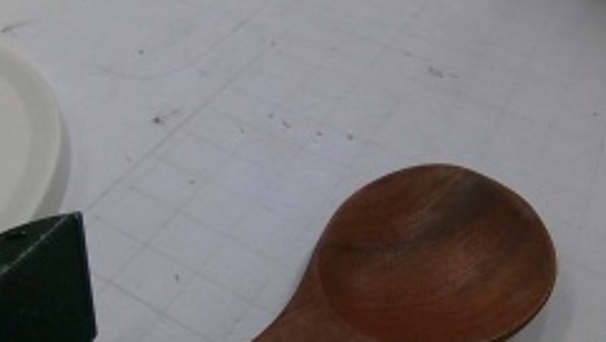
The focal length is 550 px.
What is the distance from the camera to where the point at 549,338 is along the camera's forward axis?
0.184 m

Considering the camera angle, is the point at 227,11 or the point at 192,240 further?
the point at 227,11

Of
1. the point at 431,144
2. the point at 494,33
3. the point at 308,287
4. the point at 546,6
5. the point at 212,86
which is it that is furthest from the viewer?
the point at 546,6

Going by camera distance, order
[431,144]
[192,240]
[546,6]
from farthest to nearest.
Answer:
[546,6]
[431,144]
[192,240]

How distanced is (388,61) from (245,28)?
0.083m

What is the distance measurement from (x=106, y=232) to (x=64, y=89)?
0.097 meters

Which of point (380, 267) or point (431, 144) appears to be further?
point (431, 144)

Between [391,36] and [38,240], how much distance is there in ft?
0.885

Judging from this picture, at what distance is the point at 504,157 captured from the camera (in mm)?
250

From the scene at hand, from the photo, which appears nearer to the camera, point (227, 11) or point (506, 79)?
point (506, 79)

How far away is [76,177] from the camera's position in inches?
8.90

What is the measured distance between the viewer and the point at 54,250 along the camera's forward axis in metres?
0.082

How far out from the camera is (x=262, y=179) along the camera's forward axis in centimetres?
23.1

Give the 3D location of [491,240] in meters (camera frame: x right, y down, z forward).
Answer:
(0.068, 0.025, 0.197)

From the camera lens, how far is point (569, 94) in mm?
288

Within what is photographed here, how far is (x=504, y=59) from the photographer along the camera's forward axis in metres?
0.309

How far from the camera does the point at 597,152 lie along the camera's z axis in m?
0.257

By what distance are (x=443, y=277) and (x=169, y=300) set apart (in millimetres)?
96

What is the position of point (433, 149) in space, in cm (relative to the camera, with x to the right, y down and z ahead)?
(6.0, -0.9, 25.1)

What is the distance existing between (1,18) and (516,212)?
28.8cm

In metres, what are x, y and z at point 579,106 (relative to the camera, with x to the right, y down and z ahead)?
(0.141, -0.032, 0.282)

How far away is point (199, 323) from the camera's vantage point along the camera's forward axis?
0.181 metres

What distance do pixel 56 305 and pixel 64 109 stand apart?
19.6cm
